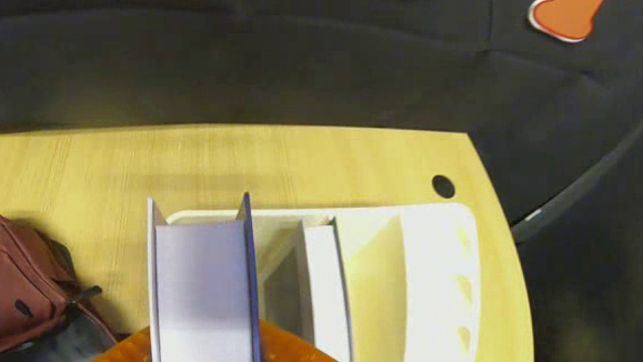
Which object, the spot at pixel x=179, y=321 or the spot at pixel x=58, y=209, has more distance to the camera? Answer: The spot at pixel x=58, y=209.
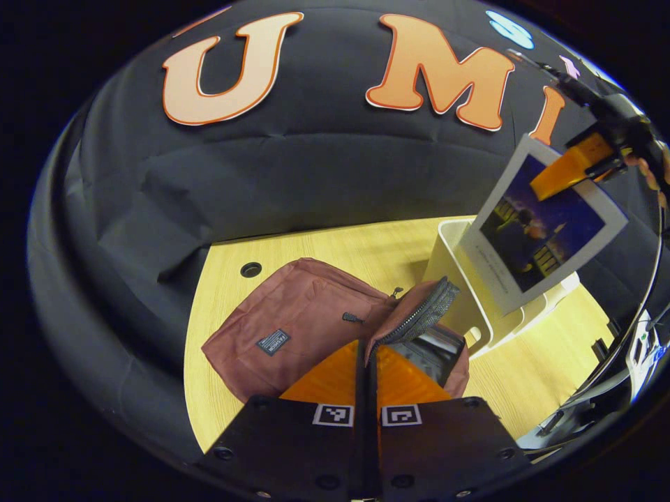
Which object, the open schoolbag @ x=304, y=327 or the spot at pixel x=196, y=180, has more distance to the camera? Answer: The spot at pixel x=196, y=180.
